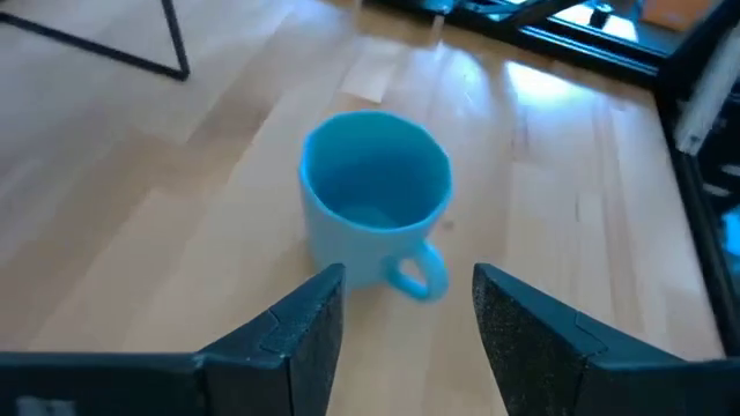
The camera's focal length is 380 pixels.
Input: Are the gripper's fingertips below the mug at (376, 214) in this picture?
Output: yes
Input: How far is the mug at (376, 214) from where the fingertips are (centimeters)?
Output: 19.3 centimeters
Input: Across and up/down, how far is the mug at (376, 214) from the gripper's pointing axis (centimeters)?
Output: 0.9 centimeters to the left / 4.9 centimeters down
